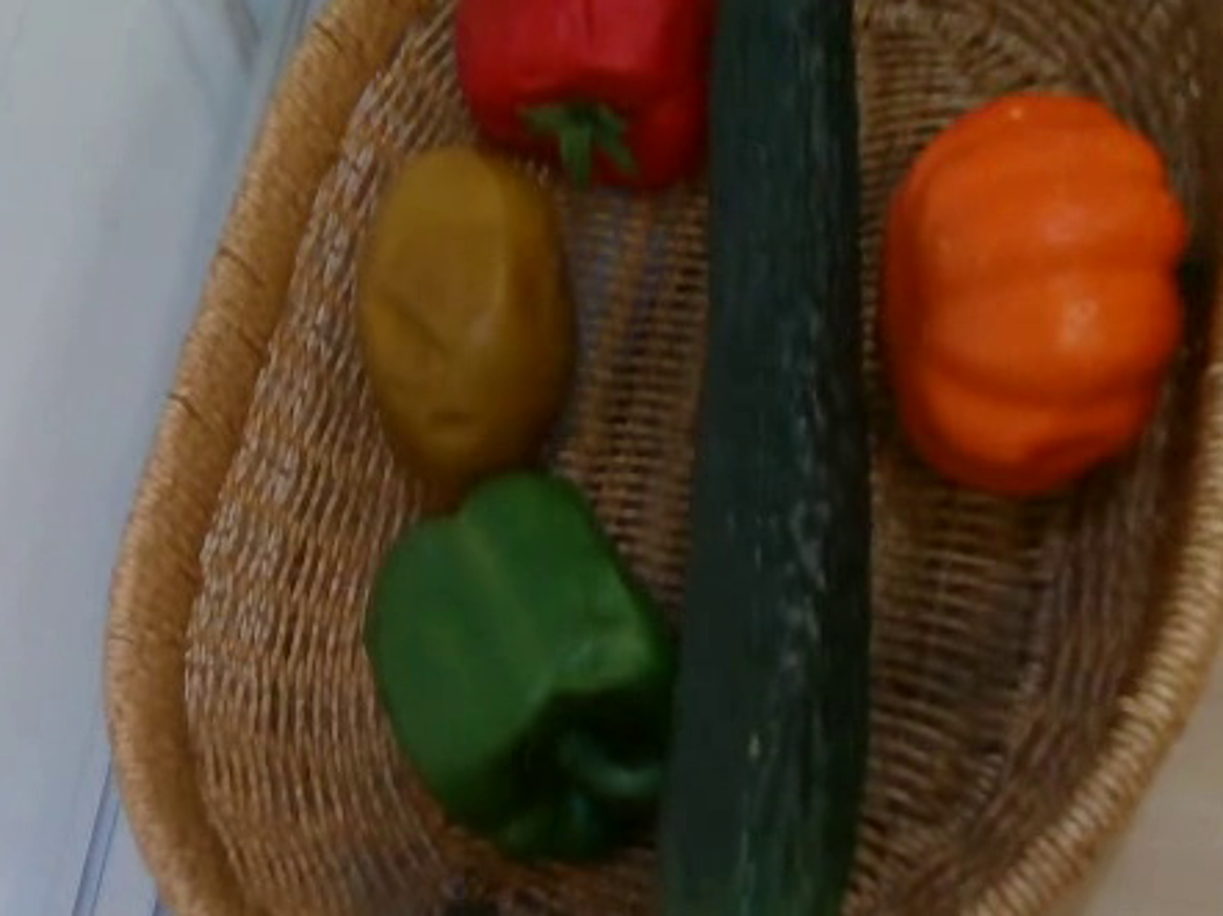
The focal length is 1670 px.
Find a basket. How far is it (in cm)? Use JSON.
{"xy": [1041, 629], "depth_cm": 38.3}
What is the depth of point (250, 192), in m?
0.448
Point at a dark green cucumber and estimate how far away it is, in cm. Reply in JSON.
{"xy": [778, 601], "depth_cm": 33.6}
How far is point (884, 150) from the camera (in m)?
0.449
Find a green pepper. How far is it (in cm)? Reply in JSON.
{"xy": [518, 648], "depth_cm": 36.5}
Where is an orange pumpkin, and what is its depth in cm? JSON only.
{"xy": [1036, 228], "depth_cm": 33.4}
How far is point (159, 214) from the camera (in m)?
0.609
